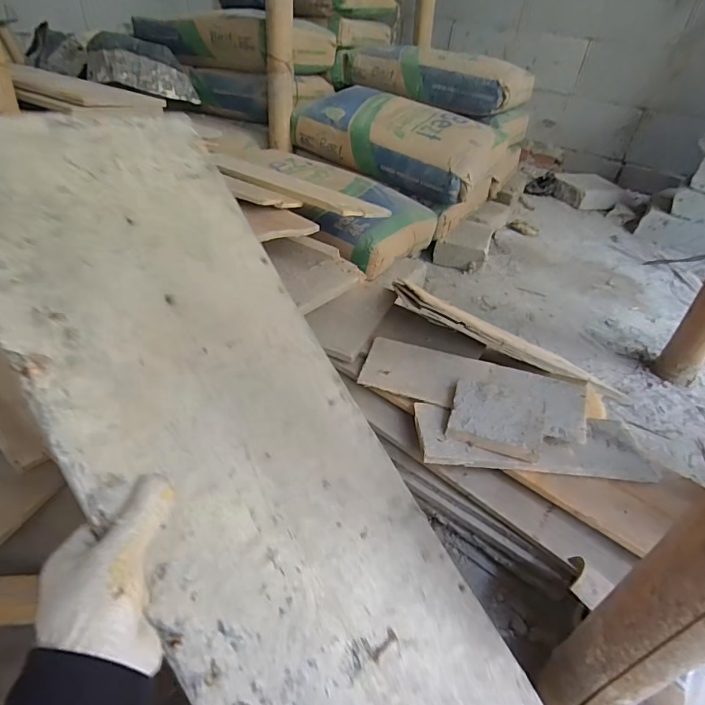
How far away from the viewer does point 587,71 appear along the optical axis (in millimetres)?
1834

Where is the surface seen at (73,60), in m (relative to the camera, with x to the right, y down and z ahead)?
(-0.934, -0.979, 1.495)

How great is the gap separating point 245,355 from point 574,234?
1.478m

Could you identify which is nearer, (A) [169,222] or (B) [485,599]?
(A) [169,222]

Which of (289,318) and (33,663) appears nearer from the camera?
(33,663)

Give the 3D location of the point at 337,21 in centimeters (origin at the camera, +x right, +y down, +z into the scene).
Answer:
(-5.0, -107.9, 145.3)

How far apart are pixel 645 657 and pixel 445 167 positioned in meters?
1.060

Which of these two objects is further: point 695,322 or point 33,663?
point 695,322

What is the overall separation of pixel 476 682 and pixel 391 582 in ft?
0.391

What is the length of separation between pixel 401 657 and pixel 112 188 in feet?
1.541

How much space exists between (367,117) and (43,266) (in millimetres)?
1121

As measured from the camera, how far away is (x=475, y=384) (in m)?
0.679

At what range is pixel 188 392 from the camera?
361 millimetres

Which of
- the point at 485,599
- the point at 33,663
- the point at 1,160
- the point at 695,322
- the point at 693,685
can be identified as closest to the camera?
the point at 33,663

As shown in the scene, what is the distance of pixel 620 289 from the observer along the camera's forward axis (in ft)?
4.198

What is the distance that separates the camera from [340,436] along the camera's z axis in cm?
42.5

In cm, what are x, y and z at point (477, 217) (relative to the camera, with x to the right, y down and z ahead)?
(39.2, -42.0, 139.3)

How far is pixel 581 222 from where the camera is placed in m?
1.638

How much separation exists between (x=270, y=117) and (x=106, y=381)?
1.183 metres

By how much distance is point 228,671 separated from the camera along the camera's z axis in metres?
0.301

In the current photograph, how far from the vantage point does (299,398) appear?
1.365 ft

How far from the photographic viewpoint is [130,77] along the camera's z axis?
126.5 centimetres

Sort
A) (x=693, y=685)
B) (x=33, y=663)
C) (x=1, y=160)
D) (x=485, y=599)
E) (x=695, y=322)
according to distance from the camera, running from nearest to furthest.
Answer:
(x=33, y=663) → (x=1, y=160) → (x=693, y=685) → (x=485, y=599) → (x=695, y=322)
